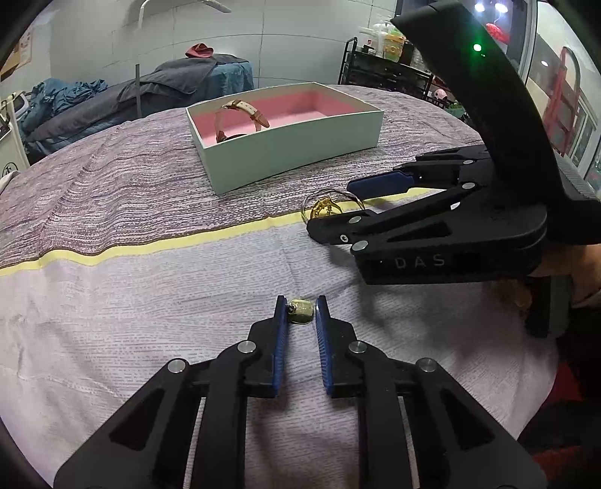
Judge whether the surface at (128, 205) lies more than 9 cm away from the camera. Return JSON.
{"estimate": true}
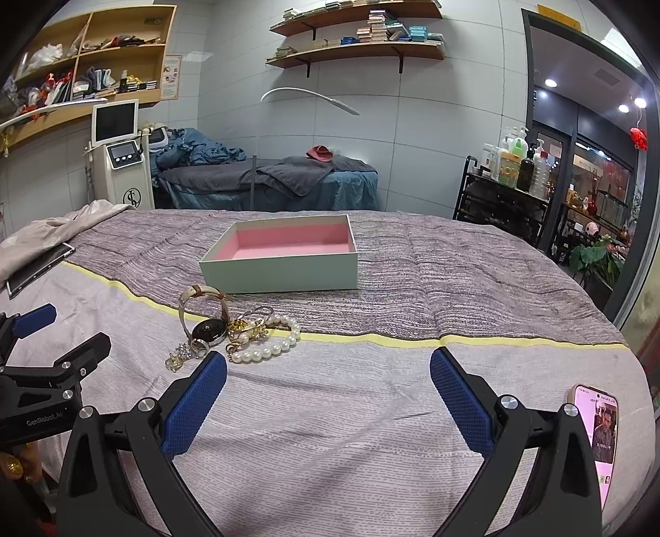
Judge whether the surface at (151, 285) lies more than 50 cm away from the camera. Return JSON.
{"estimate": false}
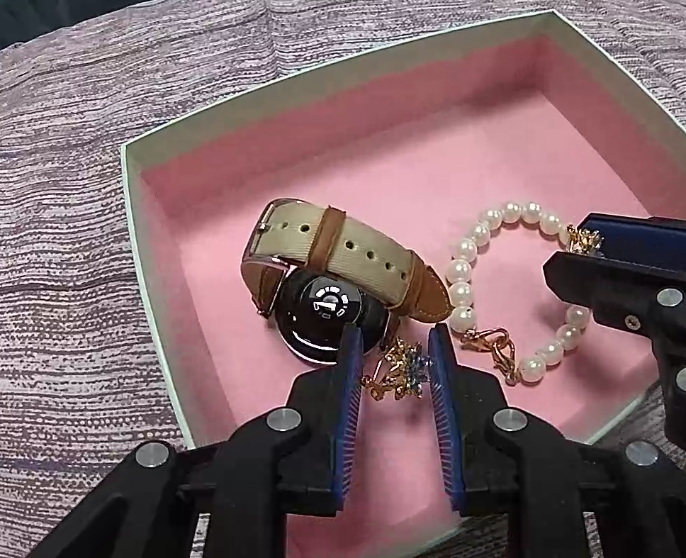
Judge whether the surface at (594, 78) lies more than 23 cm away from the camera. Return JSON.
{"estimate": false}
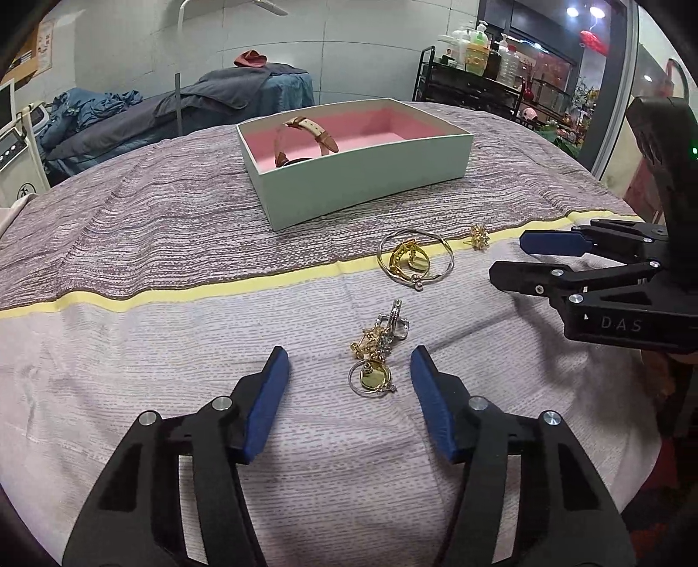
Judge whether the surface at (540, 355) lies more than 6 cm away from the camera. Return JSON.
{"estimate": true}
